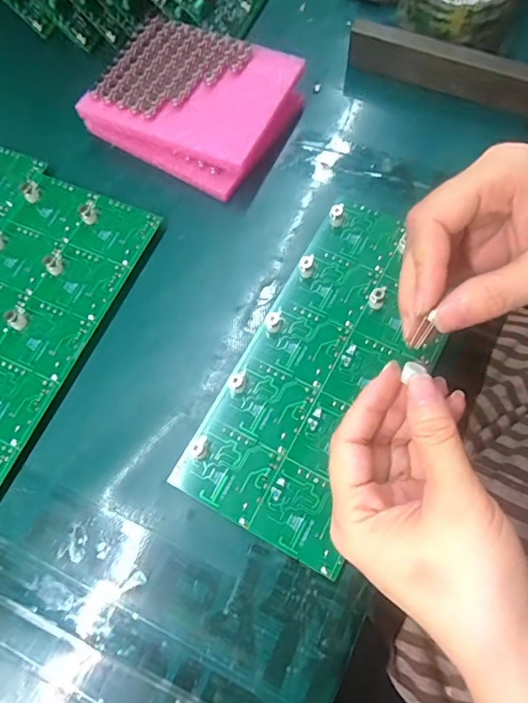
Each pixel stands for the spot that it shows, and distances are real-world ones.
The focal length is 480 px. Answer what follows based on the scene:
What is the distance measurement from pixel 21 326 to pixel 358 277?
228 millimetres

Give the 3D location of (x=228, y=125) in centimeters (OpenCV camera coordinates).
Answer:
(-2.6, -16.5, 35.2)

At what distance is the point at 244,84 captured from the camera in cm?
36.6

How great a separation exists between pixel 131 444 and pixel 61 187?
0.206 metres

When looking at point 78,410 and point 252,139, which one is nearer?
point 78,410

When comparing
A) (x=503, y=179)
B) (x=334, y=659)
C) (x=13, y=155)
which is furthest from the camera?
(x=13, y=155)

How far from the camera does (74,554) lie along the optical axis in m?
0.276

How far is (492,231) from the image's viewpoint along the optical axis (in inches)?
9.00

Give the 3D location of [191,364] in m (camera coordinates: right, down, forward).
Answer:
(-0.048, 0.009, 0.317)

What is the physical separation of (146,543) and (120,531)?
17 millimetres

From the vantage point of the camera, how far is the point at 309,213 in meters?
0.358

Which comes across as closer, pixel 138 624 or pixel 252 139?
pixel 138 624

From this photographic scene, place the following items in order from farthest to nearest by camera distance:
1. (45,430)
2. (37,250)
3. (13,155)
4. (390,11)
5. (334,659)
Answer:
(390,11), (13,155), (37,250), (45,430), (334,659)

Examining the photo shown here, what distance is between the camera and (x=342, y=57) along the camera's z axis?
1.357 feet

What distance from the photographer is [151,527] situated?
0.280 m

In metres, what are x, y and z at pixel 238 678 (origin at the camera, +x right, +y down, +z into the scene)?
(-0.013, 0.171, 0.248)

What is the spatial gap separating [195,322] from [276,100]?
17.8 centimetres

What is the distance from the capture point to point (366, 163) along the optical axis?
1.227 ft

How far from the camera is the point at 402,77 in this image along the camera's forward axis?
0.398 meters

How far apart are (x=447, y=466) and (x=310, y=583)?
117 mm

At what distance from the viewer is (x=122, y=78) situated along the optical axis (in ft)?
1.202

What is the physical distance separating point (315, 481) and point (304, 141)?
26.5 cm

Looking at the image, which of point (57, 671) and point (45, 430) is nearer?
point (57, 671)
